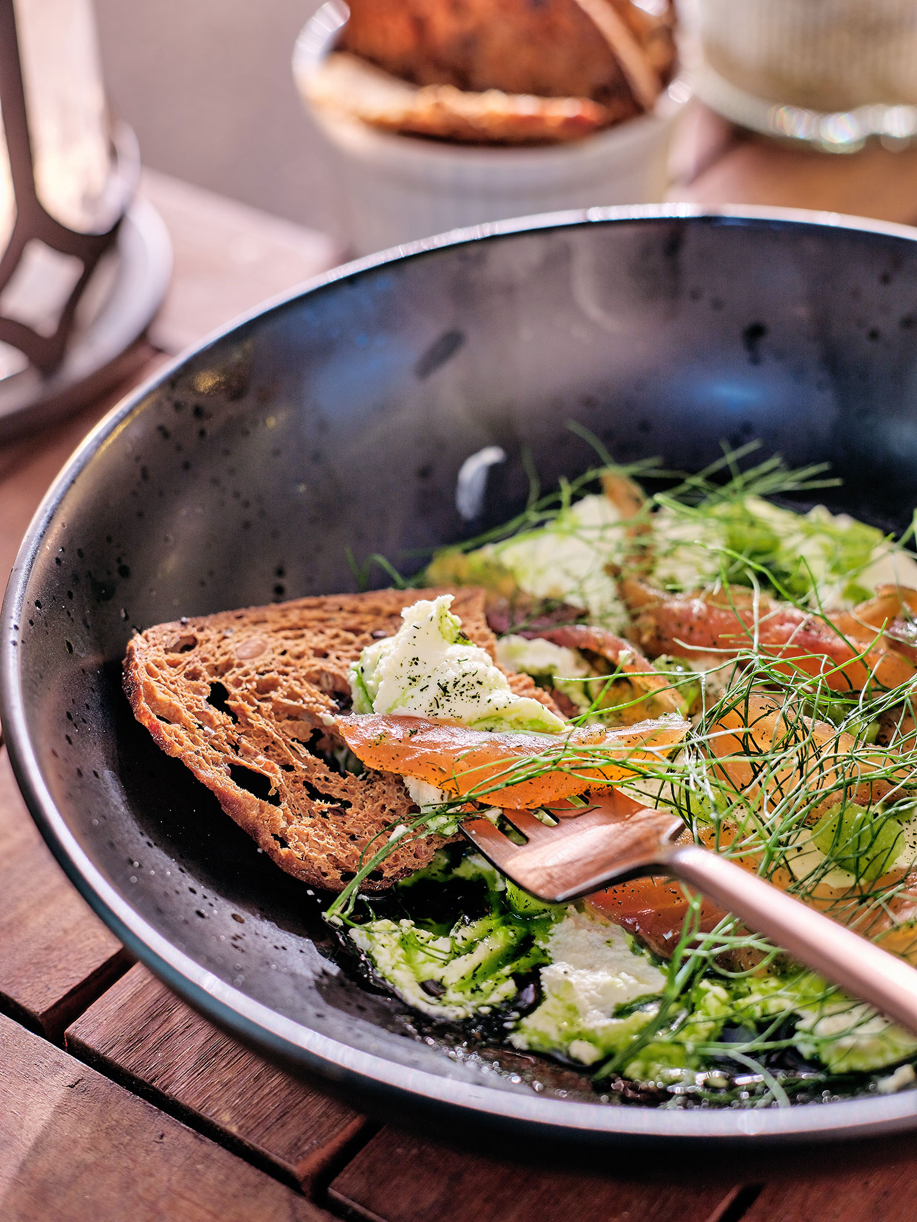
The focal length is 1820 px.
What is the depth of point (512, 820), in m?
0.32
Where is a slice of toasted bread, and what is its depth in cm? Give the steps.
Pixel: (285, 723)
Opposite edges: (178, 621), (428, 859)
Size in the image = sqrt((428 - 178)^2 + (859 - 621)^2) = 345 px
Actual size ≈ 6.4 cm
Distance = focal length * actual size / size in the image = 1820 * 6.4 / 345 = 33.8 cm
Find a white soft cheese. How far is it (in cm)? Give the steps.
Pixel: (440, 677)
Opposite edges: (367, 647), (562, 721)
Size in the image = sqrt((562 - 367)^2 + (721 - 647)^2) = 209 px
Actual size ≈ 3.8 cm
Distance = focal length * actual size / size in the image = 1820 * 3.8 / 209 = 33.1 cm
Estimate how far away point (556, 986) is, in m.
0.30
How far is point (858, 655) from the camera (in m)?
0.35
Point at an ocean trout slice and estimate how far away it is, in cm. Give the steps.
Pixel: (508, 755)
Opposite edges: (349, 748), (662, 757)
Size in the image = sqrt((662 - 349)^2 + (757 - 748)^2) = 313 px
Actual size ≈ 5.5 cm
Distance = focal length * actual size / size in the image = 1820 * 5.5 / 313 = 32.0 cm
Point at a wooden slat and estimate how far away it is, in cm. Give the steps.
Pixel: (213, 1079)
Opposite edges: (90, 1008), (340, 1157)
Size in the image = sqrt((340 - 90)^2 + (1157 - 1008)^2) = 291 px
Actual size ≈ 4.9 cm
Distance = focal length * actual size / size in the image = 1820 * 4.9 / 291 = 30.6 cm
